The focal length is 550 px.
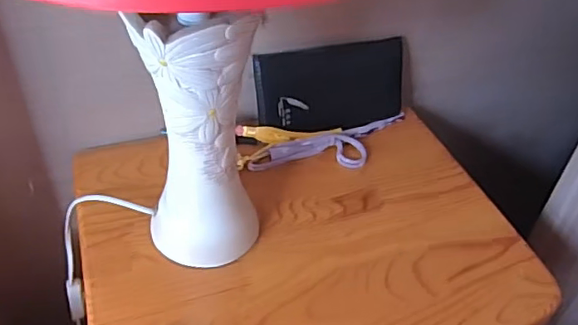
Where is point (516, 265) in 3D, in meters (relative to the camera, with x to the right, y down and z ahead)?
(0.217, 0.099, 0.528)

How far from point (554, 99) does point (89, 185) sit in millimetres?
635

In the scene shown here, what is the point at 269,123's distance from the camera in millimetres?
633

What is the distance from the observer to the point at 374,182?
59.9 centimetres

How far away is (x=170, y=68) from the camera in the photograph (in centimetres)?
37.4

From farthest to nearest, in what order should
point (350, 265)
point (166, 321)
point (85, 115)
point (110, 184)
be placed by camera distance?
point (85, 115) → point (110, 184) → point (350, 265) → point (166, 321)

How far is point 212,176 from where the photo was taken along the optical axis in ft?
1.52

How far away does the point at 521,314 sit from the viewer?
0.50m

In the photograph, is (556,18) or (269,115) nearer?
(269,115)

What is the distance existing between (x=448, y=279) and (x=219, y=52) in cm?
30.5

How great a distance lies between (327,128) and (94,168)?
26.5 centimetres

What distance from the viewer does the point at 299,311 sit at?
47.9 cm

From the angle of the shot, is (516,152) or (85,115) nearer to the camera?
(85,115)

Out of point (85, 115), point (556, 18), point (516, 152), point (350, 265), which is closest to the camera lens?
point (350, 265)

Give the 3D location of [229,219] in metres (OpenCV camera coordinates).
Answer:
(-0.053, 0.051, 0.496)

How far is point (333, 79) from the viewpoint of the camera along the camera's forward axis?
0.64 m

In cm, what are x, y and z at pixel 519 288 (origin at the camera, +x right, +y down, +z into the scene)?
(21.3, 11.7, 51.2)

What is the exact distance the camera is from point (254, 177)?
593mm

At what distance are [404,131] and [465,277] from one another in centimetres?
20.5

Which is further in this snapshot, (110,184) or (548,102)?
(548,102)

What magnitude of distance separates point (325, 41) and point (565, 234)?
0.38 m

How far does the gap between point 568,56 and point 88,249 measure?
2.155ft

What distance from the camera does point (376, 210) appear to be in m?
0.57
